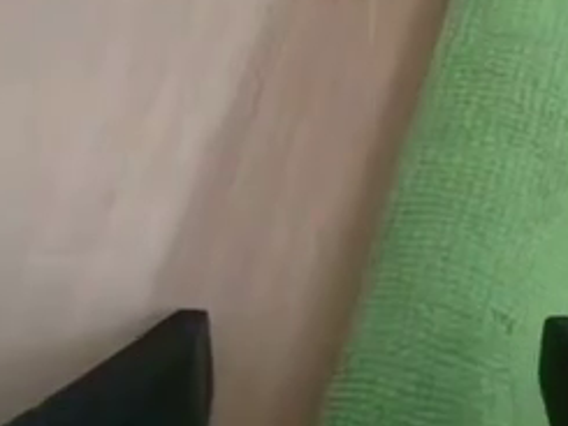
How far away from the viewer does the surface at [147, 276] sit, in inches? about 3.8 inches
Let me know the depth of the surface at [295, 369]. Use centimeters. about 11.3 centimeters
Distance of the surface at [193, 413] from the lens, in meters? about 0.096 meters
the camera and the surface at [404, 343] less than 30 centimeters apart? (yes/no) yes
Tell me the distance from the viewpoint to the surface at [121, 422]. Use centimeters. about 7.4 centimeters
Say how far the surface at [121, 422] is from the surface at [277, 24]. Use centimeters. about 6.3 centimeters
